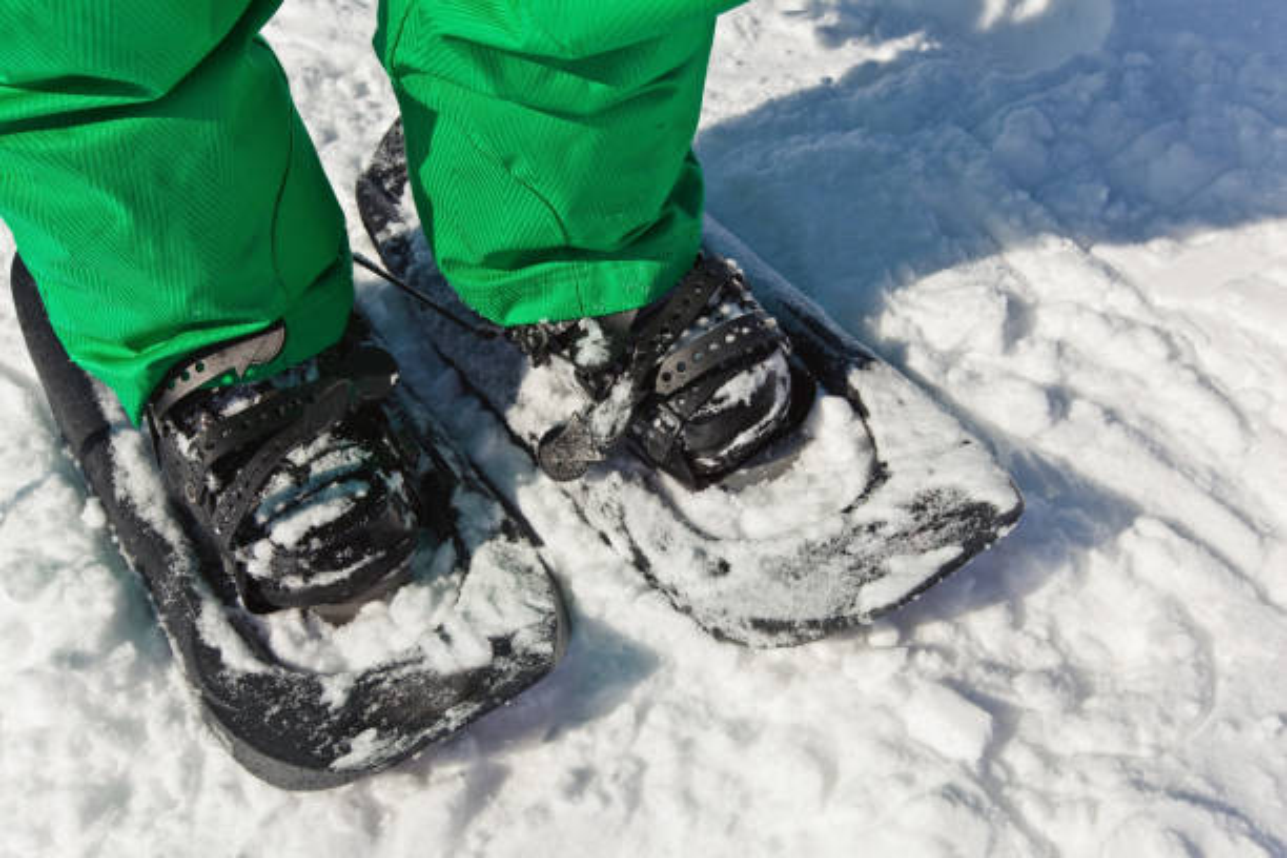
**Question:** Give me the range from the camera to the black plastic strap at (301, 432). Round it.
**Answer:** 0.75 metres

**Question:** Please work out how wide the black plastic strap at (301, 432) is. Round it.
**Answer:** 0.03 metres

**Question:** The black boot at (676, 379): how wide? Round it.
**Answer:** 0.11 metres

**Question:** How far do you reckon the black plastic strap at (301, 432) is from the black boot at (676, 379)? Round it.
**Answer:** 0.22 metres

